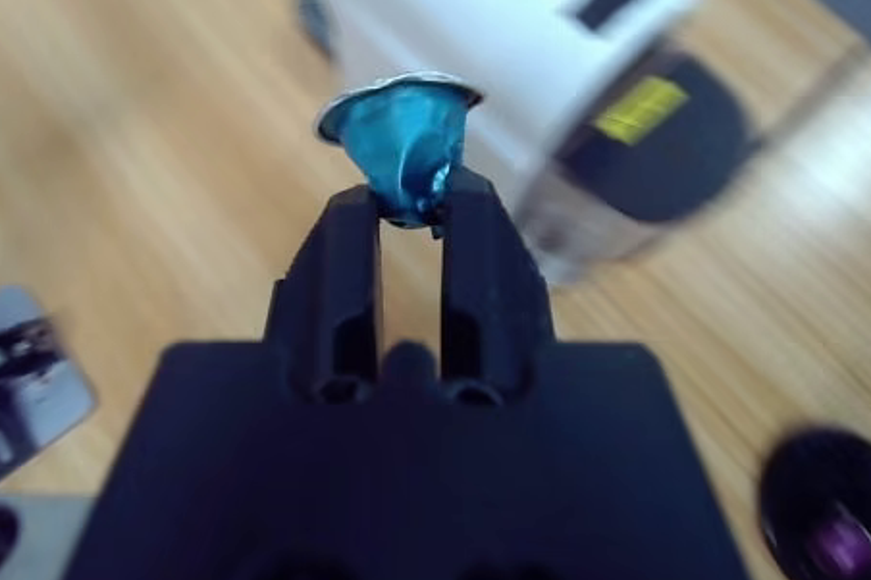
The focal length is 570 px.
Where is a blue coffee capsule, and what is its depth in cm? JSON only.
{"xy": [403, 141], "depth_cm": 11.0}
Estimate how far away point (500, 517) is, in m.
0.046
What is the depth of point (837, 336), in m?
0.423
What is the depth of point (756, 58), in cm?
50.9
